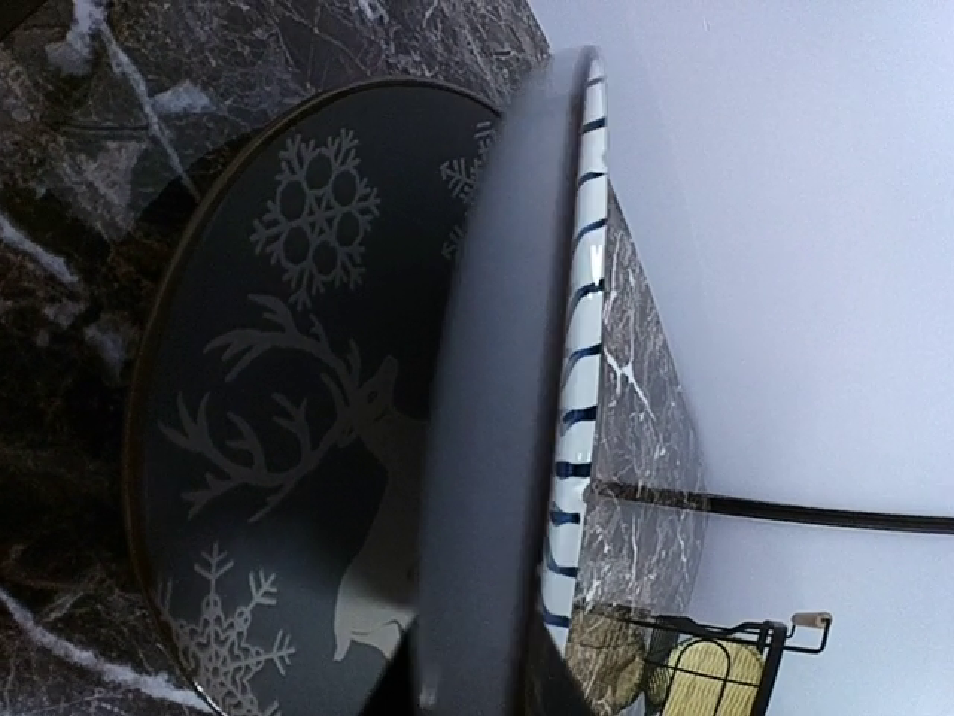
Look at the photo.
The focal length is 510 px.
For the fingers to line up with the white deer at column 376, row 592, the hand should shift 3 cm to the left.
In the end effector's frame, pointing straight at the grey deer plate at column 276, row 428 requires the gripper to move up.
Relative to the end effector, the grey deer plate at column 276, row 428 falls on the left.
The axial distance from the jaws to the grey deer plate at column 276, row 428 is 3 cm.
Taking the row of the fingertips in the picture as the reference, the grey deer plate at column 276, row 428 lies above it.
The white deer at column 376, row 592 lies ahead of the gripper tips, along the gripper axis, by 3 cm.
